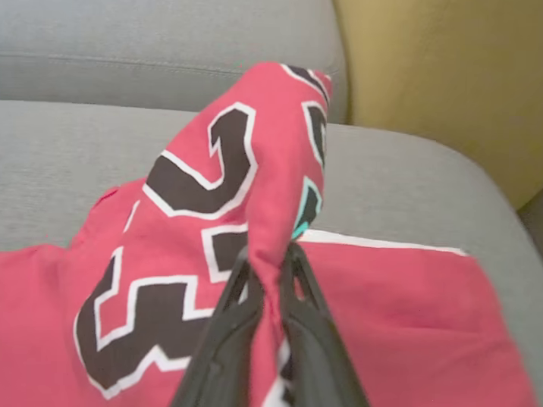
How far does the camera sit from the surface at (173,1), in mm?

The surface at (173,1) sits about 520 mm away.

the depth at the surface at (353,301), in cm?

I'd say 22.4 cm.

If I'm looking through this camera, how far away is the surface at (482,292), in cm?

That's 24.9 cm.

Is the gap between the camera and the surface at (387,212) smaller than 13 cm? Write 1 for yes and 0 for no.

0

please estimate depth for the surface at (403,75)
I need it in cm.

It's about 41.8 cm away.

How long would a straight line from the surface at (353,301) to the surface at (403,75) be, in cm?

About 29.4 cm apart.

